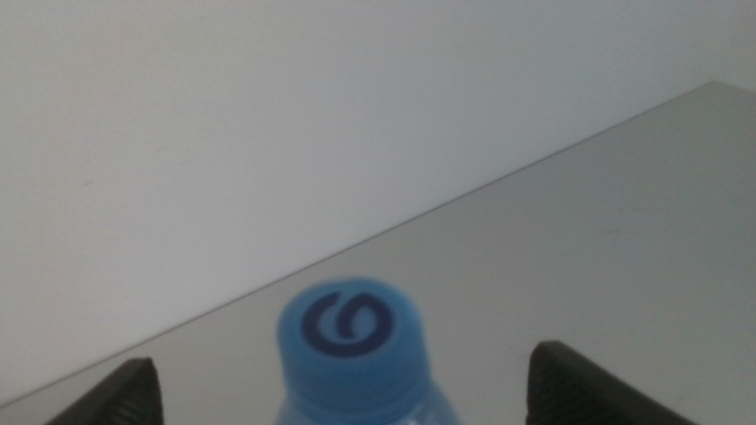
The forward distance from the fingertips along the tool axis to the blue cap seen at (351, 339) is 21.3 cm.
